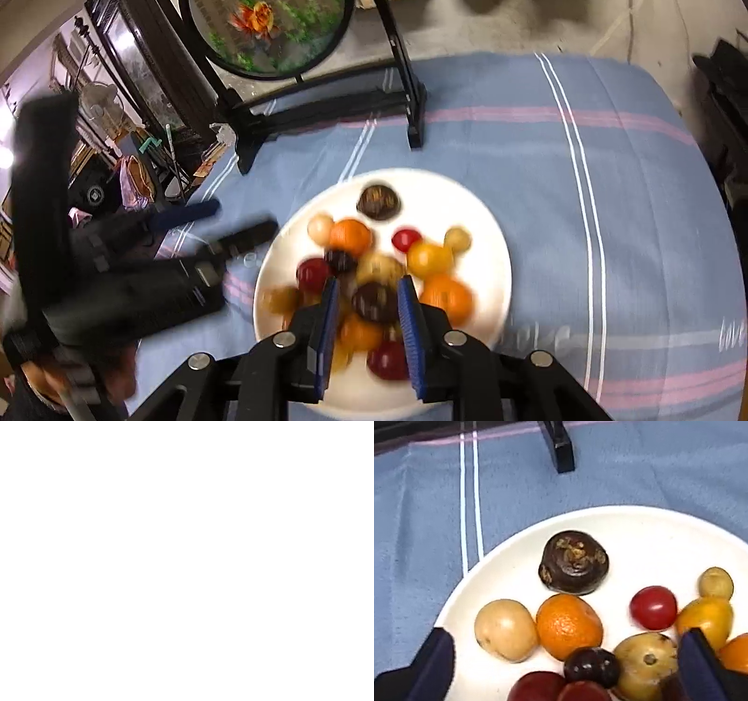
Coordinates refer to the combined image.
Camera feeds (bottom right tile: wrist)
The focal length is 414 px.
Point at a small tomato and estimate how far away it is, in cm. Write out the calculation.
Position in the image: (653, 606)
Opposite edges: (629, 608), (677, 608)
Apparent size = 677 - 629 = 48 px
Real size: about 3.2 cm
Depth = focal length * real size / apparent size = 414 * 3.2 / 48 = 27.6 cm
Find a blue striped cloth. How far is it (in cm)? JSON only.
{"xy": [733, 455], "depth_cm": 36.9}
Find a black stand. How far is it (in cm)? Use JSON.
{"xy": [557, 435], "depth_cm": 37.2}
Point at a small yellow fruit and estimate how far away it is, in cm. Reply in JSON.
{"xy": [715, 582], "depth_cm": 27.1}
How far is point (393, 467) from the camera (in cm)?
38.3
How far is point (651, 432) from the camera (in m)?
0.394
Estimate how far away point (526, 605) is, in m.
0.280
